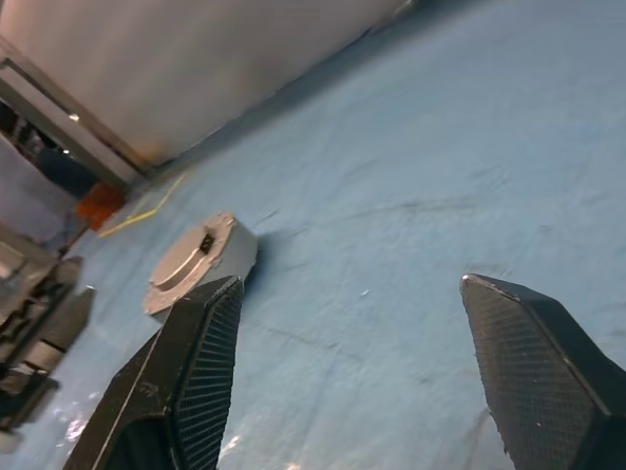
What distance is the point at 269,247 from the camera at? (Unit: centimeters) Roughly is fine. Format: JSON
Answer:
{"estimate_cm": 31}
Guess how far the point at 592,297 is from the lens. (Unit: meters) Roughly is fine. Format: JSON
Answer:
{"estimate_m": 0.14}
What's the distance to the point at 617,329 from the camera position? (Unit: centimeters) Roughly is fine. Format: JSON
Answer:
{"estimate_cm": 12}
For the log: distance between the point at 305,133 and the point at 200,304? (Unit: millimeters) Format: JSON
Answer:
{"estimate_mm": 382}
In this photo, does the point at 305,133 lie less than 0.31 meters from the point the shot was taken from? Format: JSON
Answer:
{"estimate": false}
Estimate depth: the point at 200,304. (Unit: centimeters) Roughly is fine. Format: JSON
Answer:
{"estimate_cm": 8}
